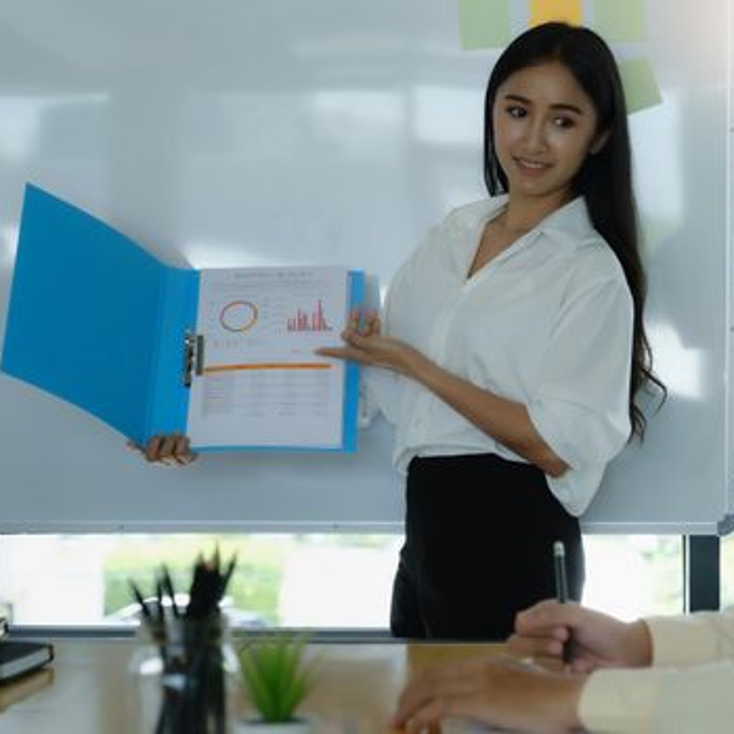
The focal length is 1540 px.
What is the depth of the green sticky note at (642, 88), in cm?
296.5
